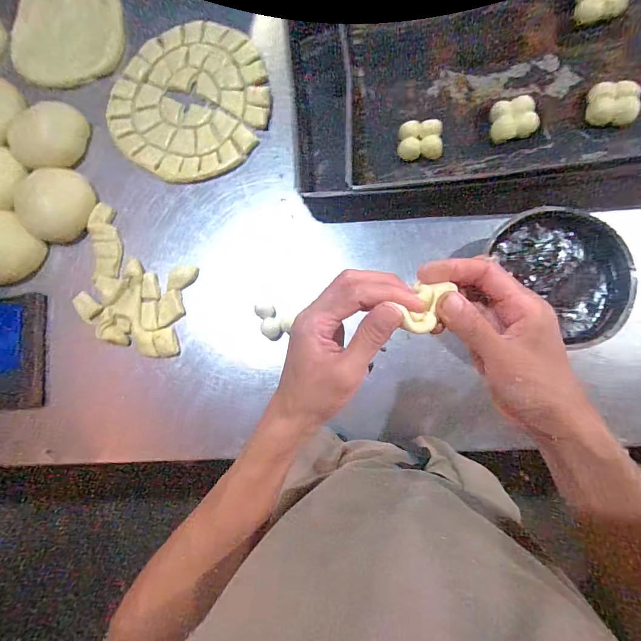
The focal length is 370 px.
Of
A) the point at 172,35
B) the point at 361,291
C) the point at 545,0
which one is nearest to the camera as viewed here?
the point at 361,291

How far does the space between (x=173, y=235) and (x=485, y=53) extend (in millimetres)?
588

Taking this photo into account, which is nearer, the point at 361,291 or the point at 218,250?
the point at 361,291

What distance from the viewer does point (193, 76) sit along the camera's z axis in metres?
0.664

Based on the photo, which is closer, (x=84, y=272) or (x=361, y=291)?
(x=361, y=291)

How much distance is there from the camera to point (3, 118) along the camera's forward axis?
26.72 inches

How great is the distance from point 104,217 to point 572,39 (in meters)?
0.797

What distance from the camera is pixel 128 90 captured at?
0.673 m

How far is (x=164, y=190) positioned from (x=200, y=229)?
9.1cm

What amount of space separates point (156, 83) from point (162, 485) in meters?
0.670

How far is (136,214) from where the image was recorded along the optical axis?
640 mm

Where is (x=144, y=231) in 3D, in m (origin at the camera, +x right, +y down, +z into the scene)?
(-0.299, -0.151, 0.637)

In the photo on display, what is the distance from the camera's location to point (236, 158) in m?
0.651

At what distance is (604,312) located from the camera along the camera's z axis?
1.652 feet

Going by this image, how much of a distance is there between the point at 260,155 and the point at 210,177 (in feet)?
0.310

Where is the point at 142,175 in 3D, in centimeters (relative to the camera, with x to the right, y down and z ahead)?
(-30.8, -25.1, 64.8)

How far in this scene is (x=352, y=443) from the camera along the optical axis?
493 millimetres

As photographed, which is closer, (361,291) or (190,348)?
(361,291)

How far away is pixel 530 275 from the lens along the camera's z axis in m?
0.531

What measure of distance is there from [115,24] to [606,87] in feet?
2.817

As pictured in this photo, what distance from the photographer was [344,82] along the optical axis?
1.882 ft

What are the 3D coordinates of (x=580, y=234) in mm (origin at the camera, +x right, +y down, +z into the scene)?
(362, -120, 522)

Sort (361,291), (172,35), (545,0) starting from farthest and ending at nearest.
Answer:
(172,35), (545,0), (361,291)
